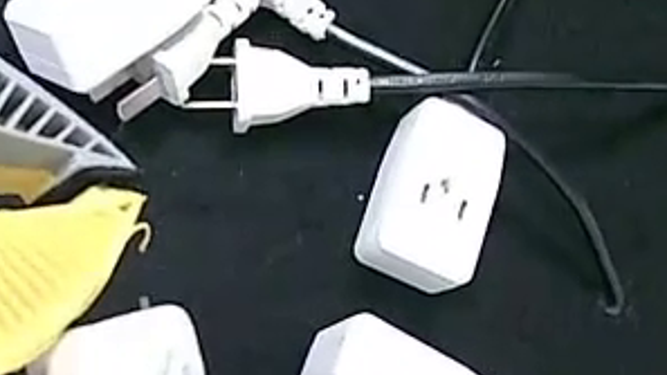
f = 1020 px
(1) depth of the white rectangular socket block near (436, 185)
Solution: 28.0 cm.
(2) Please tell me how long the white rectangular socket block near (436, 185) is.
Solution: around 5.2 cm
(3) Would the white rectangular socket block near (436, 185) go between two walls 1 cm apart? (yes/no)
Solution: No.
